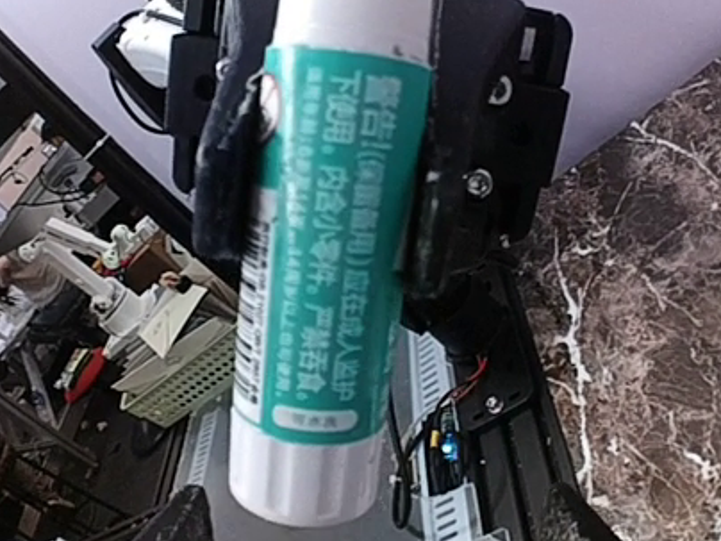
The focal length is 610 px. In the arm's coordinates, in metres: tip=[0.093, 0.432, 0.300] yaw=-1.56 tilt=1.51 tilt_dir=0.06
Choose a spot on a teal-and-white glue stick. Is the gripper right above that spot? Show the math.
Teal-and-white glue stick: at (347, 77)
Where the gripper would land: (374, 515)
Error right in the image ≈ 0.040 m, ignoring height (the point only appears left of the landing spot because of the viewpoint)
Error up in the image ≈ 0.016 m
Image right, in the arm's axes = (cos(yaw), sin(yaw)) = (cos(-1.56), sin(-1.56)) = (0.011, -1.000)
Image up, in the arm's axes = (-sin(yaw), cos(yaw)) = (1.000, 0.011)
Move = error right × image right + error up × image up = 0.040 × (0.011, -1.000) + 0.016 × (1.000, 0.011) = (0.016, -0.040) m
Goal = tip + move = (0.093, 0.432) + (0.016, -0.040) = (0.109, 0.392) m
Distance to move = √(0.016² + (-0.040)²) = 0.043 m
Lined up (within 0.02 m)? 0.043 ≥ 0.02, so no
